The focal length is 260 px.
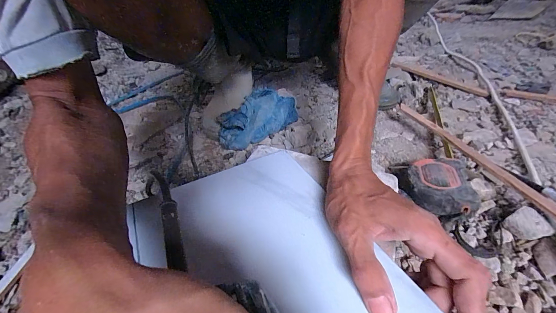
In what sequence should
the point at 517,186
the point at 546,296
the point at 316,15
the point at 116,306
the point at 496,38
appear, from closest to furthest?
the point at 116,306
the point at 546,296
the point at 517,186
the point at 316,15
the point at 496,38

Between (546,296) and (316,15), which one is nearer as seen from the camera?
(546,296)

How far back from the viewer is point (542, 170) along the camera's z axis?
40.3cm

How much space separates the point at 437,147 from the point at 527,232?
0.662ft

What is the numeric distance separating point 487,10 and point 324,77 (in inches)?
33.15

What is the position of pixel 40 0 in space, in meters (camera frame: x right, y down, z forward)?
(-0.187, -0.123, 0.207)

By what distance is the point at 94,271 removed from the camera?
10.0 cm

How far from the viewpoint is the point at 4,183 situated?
1.726ft

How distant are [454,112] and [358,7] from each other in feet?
1.19

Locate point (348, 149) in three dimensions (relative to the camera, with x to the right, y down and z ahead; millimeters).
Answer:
(74, -7, 278)

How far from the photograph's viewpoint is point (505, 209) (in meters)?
0.36

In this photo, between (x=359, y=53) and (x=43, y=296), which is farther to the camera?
(x=359, y=53)

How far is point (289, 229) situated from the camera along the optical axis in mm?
262

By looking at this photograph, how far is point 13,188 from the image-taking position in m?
0.51

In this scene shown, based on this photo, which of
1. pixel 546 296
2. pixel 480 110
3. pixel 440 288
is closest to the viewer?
pixel 440 288

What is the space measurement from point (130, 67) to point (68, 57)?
860 millimetres

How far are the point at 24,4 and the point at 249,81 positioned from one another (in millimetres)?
437

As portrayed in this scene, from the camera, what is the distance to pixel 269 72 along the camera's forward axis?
81.5cm

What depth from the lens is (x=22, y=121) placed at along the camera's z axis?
733mm

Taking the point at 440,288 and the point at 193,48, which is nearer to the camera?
the point at 440,288

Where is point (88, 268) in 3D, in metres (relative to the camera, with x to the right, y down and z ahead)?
(-0.072, 0.043, 0.100)

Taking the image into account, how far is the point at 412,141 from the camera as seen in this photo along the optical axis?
50.6 centimetres

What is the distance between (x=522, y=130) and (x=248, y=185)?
52.0cm
